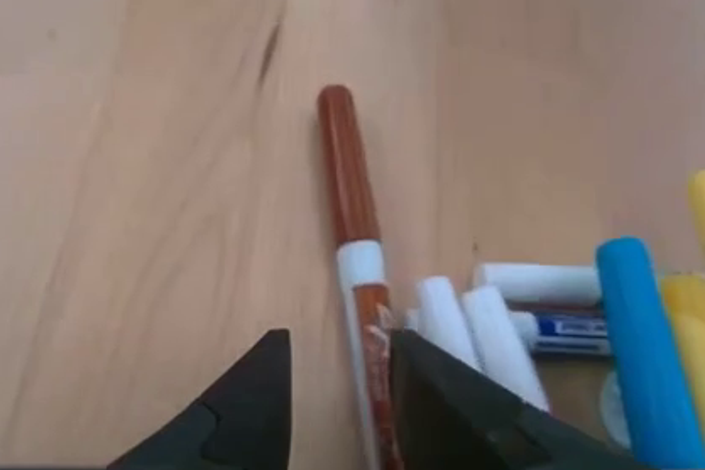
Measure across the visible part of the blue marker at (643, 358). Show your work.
Real span ≈ 1.1 cm
Edges: (618, 366), (675, 350)
Span in pixels = √((675 - 618)² + (366 - 350)²) = 59 px
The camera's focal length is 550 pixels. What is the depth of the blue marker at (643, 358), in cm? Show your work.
Distance = focal length × real span / span in pixels = 550 × 1.1 / 59 = 10.3 cm
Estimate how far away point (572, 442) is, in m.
0.06
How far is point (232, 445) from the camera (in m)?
0.06
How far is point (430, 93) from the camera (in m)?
0.16
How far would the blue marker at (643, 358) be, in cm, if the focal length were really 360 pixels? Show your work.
Distance = focal length × real span / span in pixels = 360 × 1.1 / 59 = 6.7 cm
